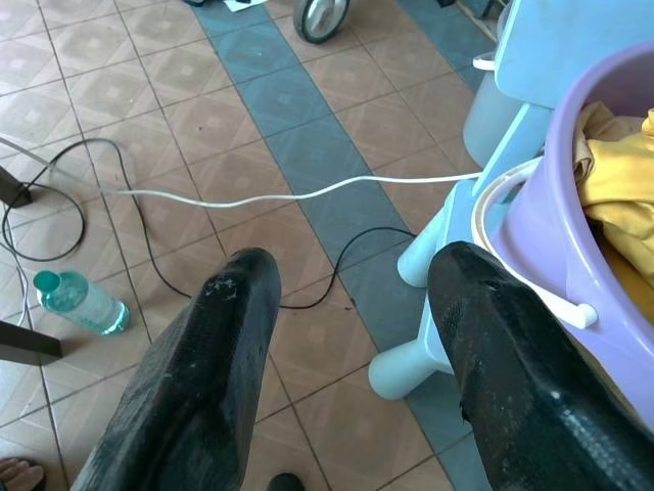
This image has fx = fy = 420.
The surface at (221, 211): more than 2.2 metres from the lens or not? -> no
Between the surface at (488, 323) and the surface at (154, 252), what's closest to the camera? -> the surface at (488, 323)
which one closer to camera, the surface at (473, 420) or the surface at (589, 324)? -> the surface at (473, 420)
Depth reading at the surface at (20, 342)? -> approximately 0.682 metres
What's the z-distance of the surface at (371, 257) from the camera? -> approximately 0.899 metres
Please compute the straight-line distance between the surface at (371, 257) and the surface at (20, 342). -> approximately 0.655 metres
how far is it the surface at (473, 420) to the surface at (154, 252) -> approximately 0.894 metres
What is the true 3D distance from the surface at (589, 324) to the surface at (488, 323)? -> approximately 0.212 metres
